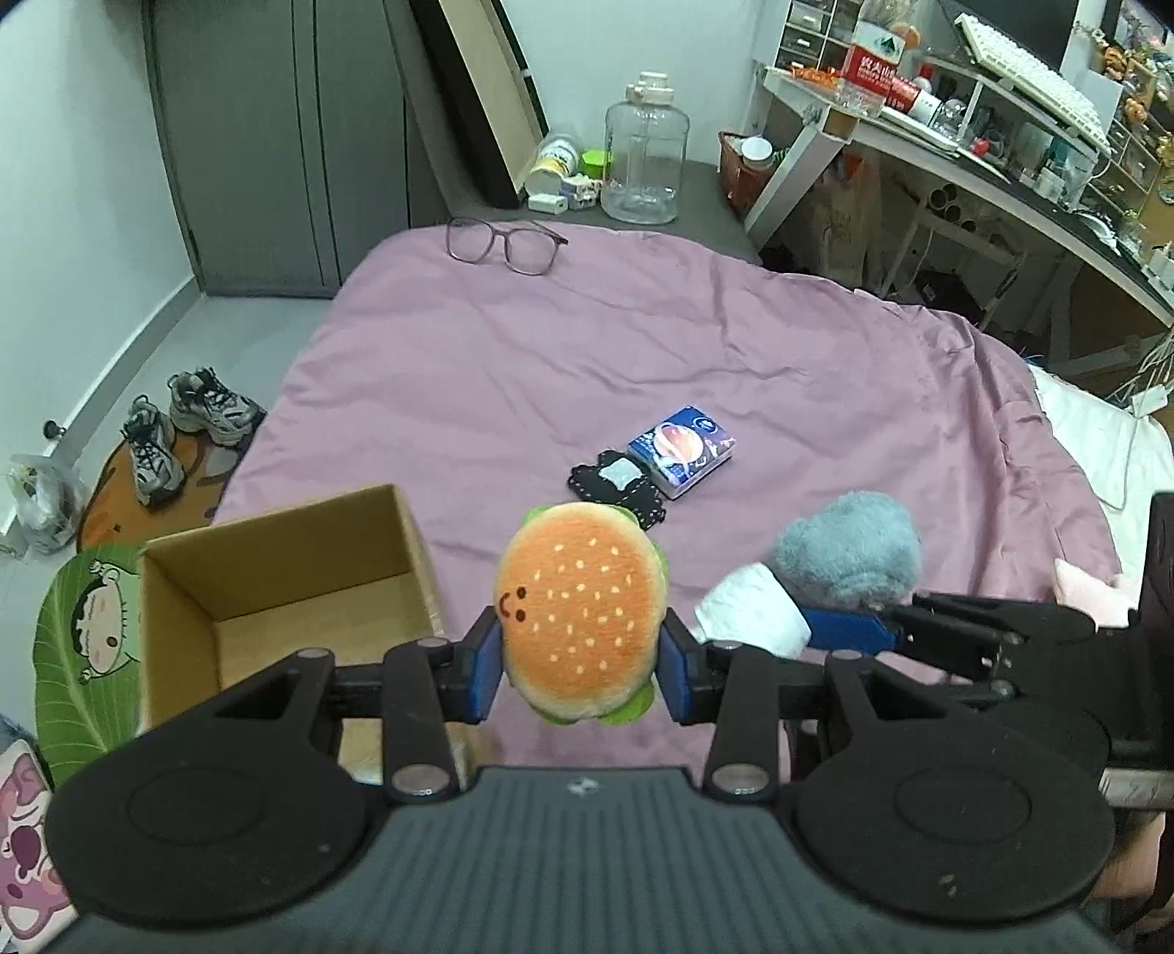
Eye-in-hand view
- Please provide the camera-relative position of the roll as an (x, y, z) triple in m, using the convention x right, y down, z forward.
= (0.063, 0.045, 0.190)
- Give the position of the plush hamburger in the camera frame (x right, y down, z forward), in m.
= (0.000, 0.030, 0.130)
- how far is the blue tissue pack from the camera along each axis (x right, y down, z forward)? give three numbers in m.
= (0.074, -0.028, 0.405)
